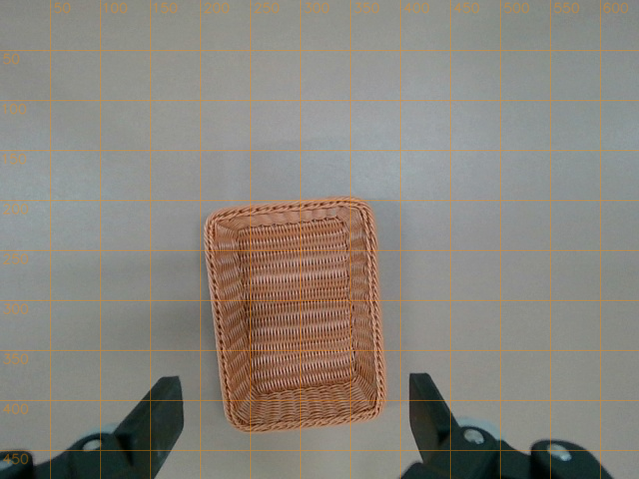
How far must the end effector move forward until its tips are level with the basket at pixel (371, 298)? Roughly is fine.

394mm

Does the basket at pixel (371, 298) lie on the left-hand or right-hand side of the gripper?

right

